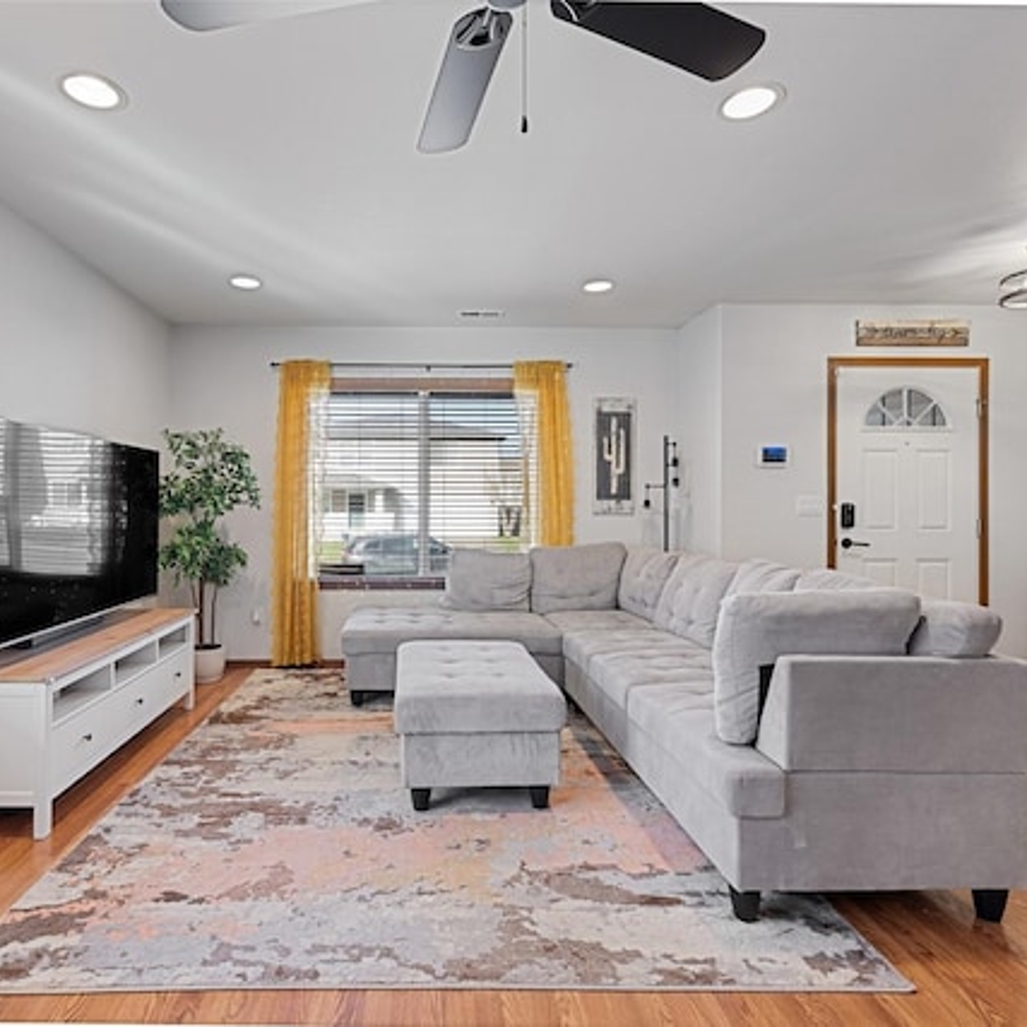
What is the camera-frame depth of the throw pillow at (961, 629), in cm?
221.1
